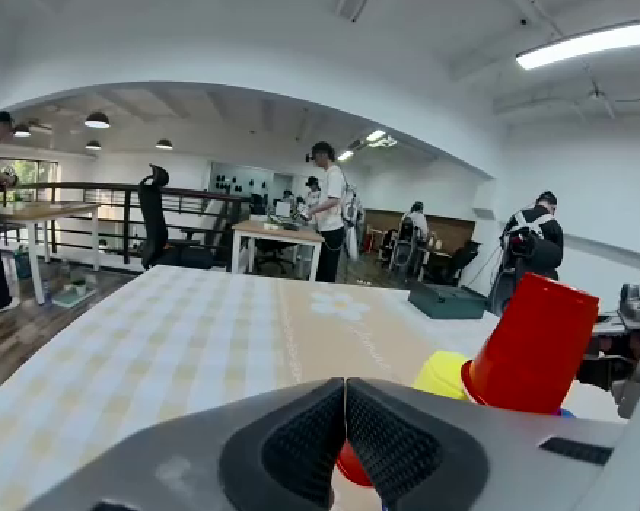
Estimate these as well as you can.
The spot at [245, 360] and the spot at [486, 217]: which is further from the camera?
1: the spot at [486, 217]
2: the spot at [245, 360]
1
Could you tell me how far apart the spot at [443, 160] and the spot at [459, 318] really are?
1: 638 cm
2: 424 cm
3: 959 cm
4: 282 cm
2
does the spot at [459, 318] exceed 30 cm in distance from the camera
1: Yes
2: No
1
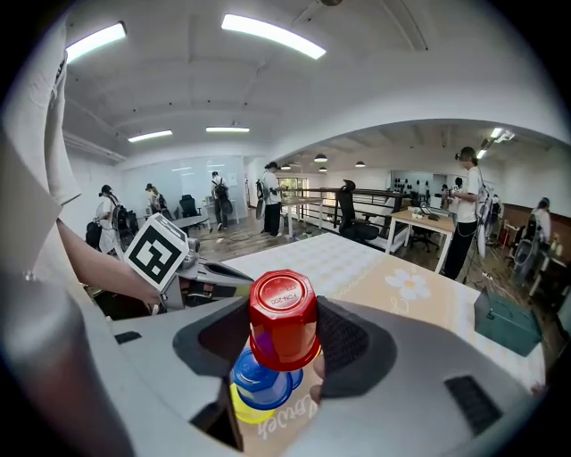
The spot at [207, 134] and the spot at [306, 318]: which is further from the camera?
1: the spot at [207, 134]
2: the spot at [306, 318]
1
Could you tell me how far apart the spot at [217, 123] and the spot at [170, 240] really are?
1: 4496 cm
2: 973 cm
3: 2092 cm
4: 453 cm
4
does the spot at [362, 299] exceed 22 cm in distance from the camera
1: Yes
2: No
1
